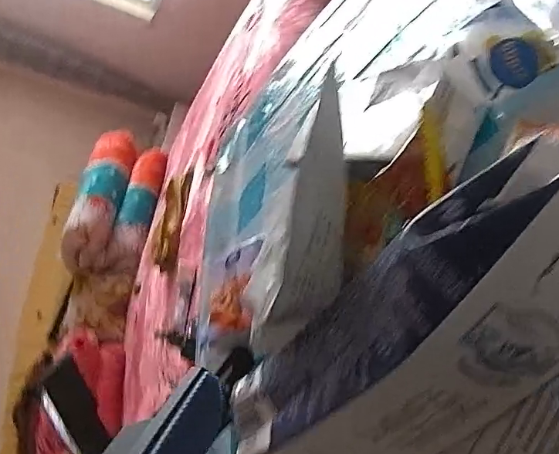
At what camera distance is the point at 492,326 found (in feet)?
0.342

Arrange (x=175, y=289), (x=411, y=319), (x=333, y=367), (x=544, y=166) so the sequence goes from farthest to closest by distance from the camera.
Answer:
(x=175, y=289) > (x=333, y=367) > (x=411, y=319) > (x=544, y=166)

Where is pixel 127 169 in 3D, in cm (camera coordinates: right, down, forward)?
(-79.0, -29.2, 235.8)

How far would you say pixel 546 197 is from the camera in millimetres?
86

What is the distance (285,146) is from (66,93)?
3.304m

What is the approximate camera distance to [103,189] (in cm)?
220.0

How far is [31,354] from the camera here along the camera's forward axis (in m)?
2.172

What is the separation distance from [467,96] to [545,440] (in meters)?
0.138

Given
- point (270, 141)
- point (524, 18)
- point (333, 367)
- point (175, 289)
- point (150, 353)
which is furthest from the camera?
point (150, 353)

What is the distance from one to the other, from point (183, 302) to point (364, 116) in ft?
3.018

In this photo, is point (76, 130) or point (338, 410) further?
point (76, 130)

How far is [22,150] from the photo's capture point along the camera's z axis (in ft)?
9.283

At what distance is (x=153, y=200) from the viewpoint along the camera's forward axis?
2.284m

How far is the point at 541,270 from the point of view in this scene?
9.5 centimetres

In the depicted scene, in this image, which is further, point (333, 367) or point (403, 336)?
point (333, 367)

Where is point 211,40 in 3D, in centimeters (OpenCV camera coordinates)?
(-49.2, -120.2, 294.0)

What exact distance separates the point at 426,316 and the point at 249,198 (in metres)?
0.362

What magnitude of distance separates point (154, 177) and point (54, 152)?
109.8 cm

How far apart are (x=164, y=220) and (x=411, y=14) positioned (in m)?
1.212

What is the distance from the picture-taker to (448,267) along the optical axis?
0.103 meters

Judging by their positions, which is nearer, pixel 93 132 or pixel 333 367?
pixel 333 367

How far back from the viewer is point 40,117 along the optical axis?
2.996 meters

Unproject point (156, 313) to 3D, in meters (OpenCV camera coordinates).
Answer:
(-0.393, 0.262, 1.442)
